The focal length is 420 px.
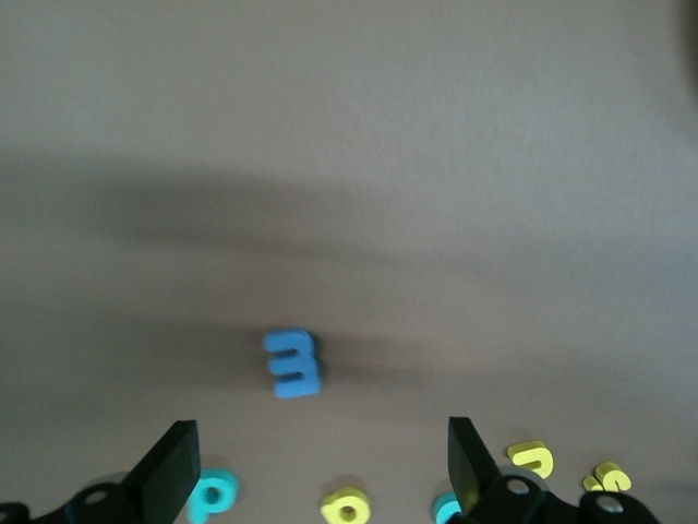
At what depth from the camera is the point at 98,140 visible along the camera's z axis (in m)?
0.197

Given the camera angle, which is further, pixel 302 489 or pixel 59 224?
pixel 302 489

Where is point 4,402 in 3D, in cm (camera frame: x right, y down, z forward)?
(-18.6, 7.2, 22.4)

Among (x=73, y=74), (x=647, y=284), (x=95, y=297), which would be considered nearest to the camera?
(x=73, y=74)

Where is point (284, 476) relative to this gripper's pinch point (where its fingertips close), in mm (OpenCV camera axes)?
(-30, 62, 84)

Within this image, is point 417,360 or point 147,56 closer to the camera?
point 147,56

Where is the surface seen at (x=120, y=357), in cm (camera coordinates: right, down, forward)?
(-12.3, 4.8, 22.3)

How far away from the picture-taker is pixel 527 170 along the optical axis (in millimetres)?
216

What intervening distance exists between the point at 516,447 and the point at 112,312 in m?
0.241

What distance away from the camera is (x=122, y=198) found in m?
0.204

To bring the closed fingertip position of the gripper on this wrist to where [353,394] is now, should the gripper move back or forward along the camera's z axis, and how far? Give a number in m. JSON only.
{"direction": "forward", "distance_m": 0.074}

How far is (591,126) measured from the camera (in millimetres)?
213

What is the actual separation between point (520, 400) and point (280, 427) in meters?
0.141

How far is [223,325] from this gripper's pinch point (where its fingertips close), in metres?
0.089

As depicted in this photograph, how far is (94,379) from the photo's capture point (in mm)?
225

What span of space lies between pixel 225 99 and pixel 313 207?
0.065m

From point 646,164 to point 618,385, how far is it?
12.9 cm

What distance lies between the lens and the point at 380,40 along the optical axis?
19.6cm

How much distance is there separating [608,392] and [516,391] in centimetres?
5.7

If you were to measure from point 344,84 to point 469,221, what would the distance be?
9.2cm

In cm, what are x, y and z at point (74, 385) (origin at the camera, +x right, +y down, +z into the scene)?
(-14.9, 6.4, 22.5)

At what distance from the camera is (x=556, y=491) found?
0.265 meters

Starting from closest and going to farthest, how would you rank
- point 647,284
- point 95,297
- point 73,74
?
1. point 73,74
2. point 95,297
3. point 647,284

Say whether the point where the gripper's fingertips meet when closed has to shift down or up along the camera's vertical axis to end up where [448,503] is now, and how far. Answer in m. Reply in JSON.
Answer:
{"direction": "down", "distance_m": 0.081}

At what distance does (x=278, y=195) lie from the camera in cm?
21.0

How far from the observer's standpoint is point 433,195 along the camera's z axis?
0.215m

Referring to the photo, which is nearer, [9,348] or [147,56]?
[147,56]
